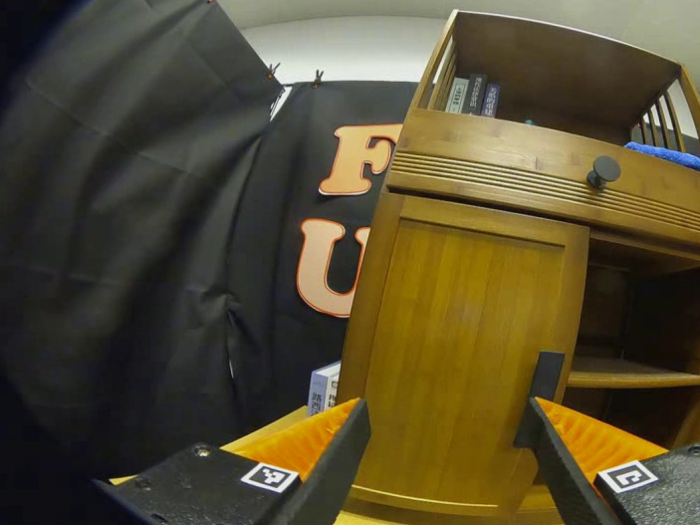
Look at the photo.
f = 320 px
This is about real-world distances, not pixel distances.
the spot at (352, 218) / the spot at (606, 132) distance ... 86cm.
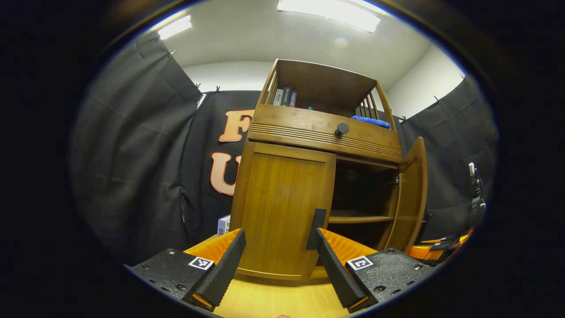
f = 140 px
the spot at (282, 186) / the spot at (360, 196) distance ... 51cm.
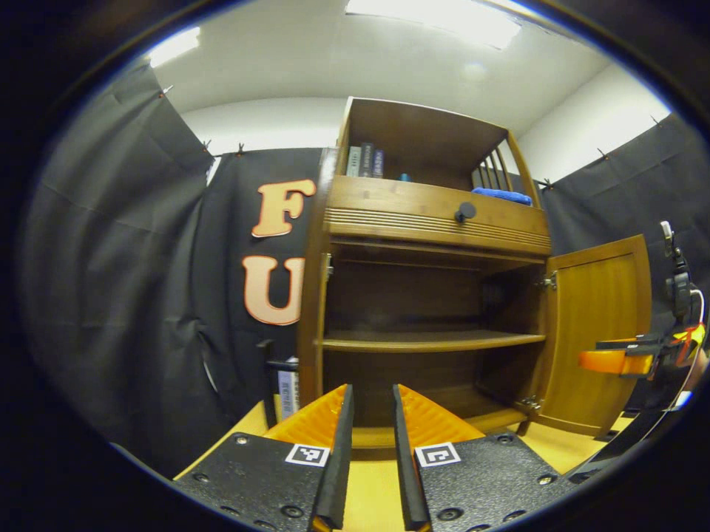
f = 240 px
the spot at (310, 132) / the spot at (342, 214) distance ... 149cm.
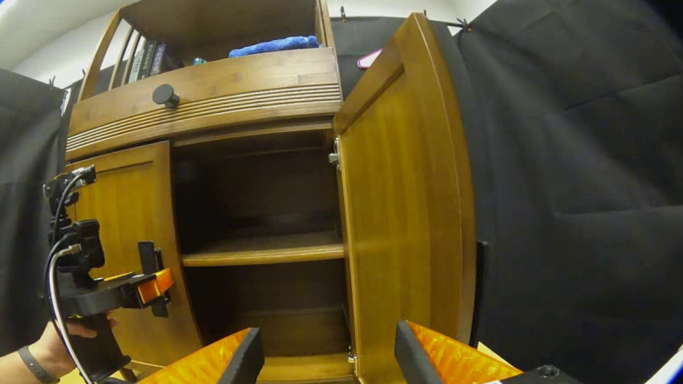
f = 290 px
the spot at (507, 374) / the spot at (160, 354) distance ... 59cm.
